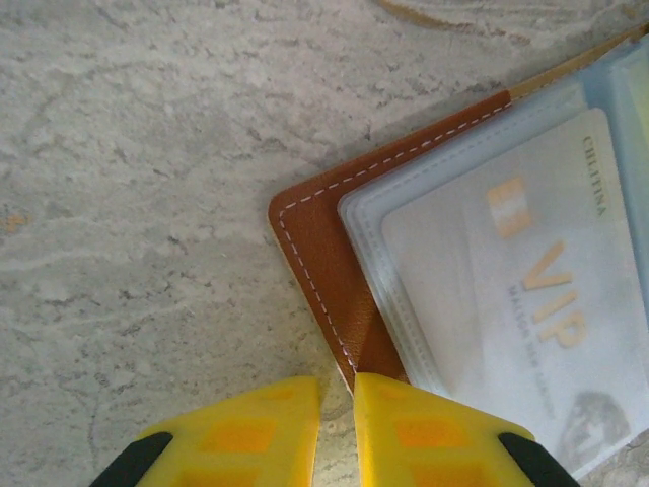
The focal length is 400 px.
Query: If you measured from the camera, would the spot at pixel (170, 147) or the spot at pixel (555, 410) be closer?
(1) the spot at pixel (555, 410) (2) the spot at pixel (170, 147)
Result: (2)
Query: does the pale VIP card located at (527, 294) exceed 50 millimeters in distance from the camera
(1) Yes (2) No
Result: (1)
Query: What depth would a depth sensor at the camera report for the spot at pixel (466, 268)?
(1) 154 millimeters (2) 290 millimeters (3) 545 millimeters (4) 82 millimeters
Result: (4)
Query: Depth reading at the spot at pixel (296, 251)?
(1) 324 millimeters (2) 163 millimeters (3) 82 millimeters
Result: (3)
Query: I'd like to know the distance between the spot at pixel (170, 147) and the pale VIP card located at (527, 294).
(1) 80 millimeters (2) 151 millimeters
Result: (1)
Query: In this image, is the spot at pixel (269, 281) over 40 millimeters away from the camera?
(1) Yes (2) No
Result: (1)
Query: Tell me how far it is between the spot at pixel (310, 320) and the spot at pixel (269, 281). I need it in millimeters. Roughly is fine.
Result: 13 millimeters
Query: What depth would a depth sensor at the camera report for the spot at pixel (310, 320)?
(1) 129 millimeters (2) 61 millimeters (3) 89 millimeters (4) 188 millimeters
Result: (3)
